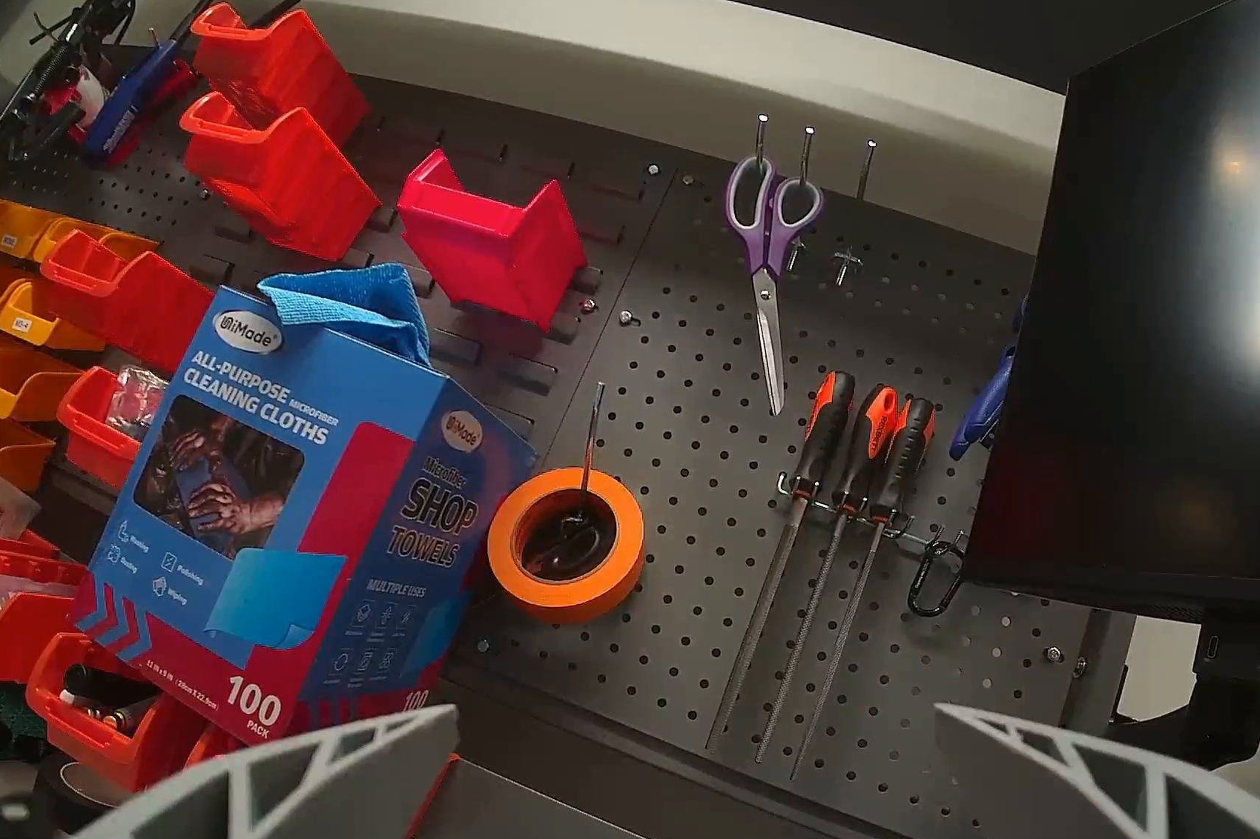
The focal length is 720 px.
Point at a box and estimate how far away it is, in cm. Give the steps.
Position in the image: (284, 566)
Edges: (216, 723), (382, 350)
Span in pixels = sqrt((382 - 216)^2 + (723 - 350)^2) = 408 px
True span ≈ 23.4 cm
Depth = focal length * true span / span in pixels = 720 * 23.4 / 408 = 41.3 cm
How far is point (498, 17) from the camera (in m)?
0.85
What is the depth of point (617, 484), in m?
0.56
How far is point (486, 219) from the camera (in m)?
0.50
